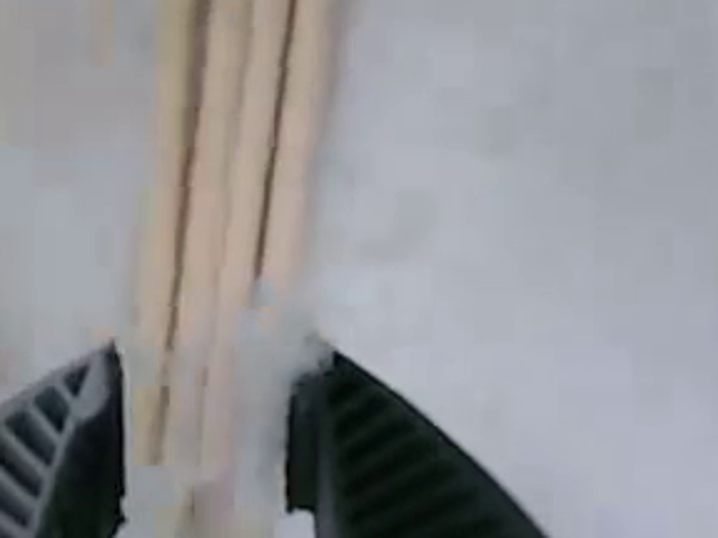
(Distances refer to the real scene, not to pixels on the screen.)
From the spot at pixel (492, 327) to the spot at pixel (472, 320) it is 0.3 cm.
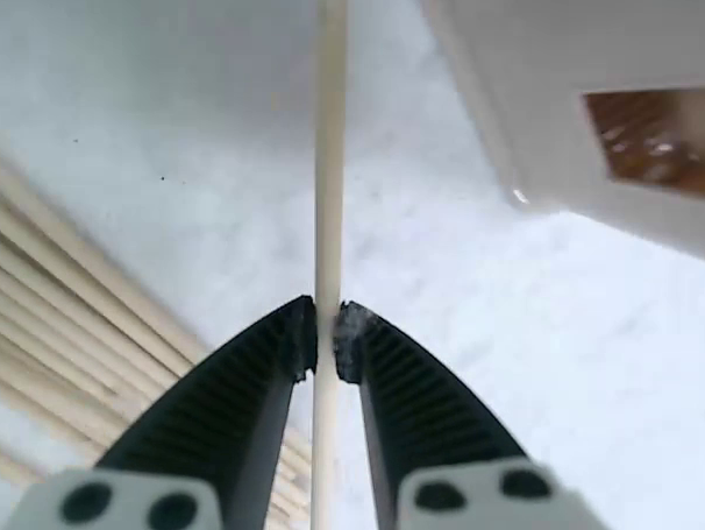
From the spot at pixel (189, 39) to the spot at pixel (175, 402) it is 11.4 cm.
